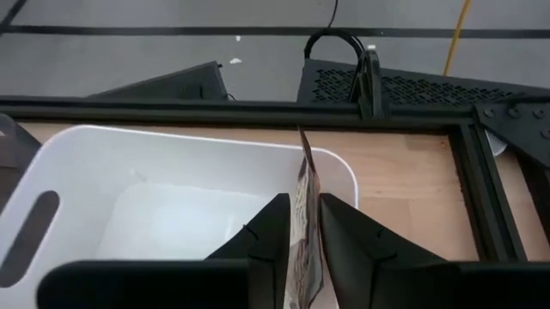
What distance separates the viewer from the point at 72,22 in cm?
165.3

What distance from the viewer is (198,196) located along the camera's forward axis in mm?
239

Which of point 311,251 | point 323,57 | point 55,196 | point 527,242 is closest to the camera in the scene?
point 311,251

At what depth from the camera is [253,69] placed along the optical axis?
56.25 inches

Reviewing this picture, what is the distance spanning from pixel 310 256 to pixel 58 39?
6.844 feet

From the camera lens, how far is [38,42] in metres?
1.588

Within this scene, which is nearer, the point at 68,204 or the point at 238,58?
the point at 68,204

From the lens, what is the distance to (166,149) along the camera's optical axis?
0.185 m

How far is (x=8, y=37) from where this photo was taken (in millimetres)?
1619

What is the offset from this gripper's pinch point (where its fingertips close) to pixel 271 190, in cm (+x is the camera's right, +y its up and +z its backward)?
(-1.4, -0.9, -11.5)

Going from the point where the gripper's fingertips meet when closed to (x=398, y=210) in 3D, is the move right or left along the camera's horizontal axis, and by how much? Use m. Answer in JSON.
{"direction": "right", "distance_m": 0.090}

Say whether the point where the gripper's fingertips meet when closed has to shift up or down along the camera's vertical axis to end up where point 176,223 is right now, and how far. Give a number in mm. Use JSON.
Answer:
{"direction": "down", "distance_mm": 38}

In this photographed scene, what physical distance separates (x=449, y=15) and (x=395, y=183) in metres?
1.796

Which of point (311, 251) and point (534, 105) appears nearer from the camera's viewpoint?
point (311, 251)

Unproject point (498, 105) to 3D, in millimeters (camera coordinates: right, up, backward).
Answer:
(197, 45, -244)

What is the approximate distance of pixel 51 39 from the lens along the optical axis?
159.5 cm

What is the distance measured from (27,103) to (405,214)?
0.368 m

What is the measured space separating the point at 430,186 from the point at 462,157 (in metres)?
0.038

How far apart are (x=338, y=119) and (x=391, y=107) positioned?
4.7 cm

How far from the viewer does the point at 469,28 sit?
1519 mm

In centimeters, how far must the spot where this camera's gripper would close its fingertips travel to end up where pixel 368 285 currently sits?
4.9

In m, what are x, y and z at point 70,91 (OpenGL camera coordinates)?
(-1.055, 0.333, -1.409)

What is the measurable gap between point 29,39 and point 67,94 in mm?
567

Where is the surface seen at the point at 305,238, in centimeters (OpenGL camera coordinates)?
(1.2, -3.3, -11.1)

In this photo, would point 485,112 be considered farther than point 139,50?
No

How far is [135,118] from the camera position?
265mm

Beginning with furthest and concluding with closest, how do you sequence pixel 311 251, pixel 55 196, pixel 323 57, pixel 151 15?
pixel 151 15 > pixel 323 57 > pixel 55 196 > pixel 311 251
